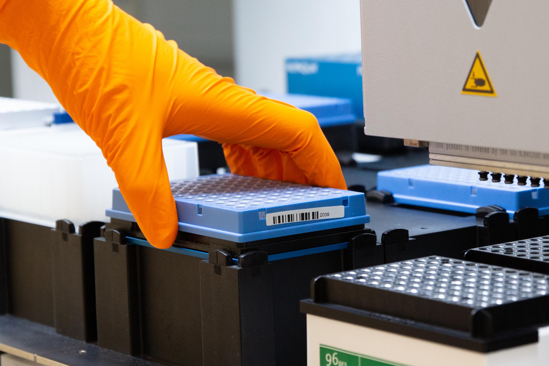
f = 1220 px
Comparing how far the barcode label and the crush hazard symbol are from the camera, the farther is the barcode label.
The bigger of the two, the blue plastic box at pixel 256,207 or the crush hazard symbol, is the blue plastic box.
The camera is separated from the blue plastic box at pixel 256,207 by 26.4 inches.
